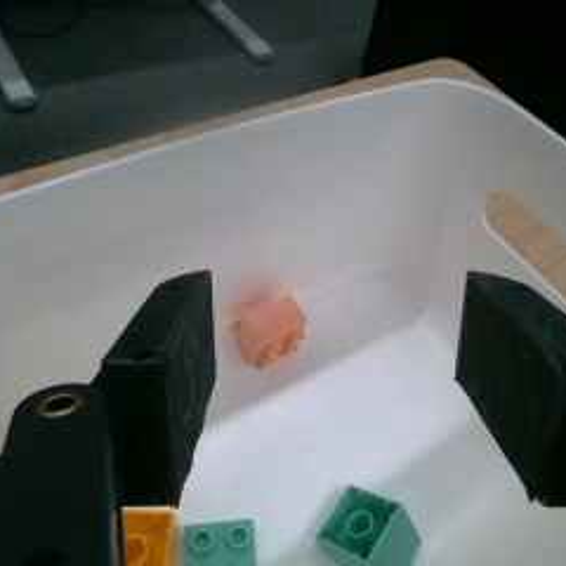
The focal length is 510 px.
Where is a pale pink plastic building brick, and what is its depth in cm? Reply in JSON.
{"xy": [272, 324], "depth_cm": 27.8}
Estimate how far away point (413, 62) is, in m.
1.226
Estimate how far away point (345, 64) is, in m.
1.772
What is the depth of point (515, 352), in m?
0.083
